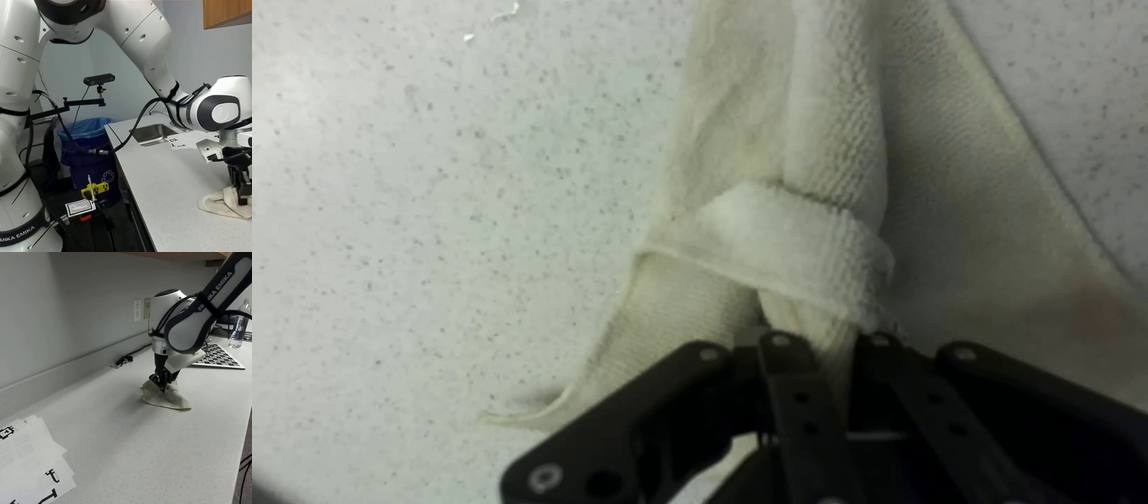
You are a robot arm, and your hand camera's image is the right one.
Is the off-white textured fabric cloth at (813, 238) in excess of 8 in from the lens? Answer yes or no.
no
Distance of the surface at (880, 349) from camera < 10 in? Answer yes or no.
yes
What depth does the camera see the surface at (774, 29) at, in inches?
about 5.9 in
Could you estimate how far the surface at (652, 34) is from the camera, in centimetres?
about 15.7 cm
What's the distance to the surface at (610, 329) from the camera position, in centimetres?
about 19.2 cm
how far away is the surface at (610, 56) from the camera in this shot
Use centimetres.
about 16.1 cm
